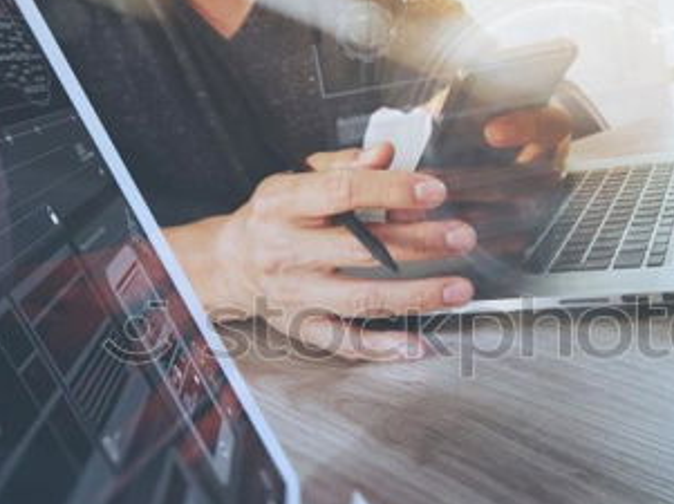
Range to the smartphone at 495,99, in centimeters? 65.3 cm
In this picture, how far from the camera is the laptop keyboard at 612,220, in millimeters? 597 mm
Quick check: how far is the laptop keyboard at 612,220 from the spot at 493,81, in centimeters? 12.2 cm
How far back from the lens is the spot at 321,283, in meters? 0.571 m
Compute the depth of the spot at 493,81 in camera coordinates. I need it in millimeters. 643 mm
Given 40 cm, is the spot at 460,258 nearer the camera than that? Nope
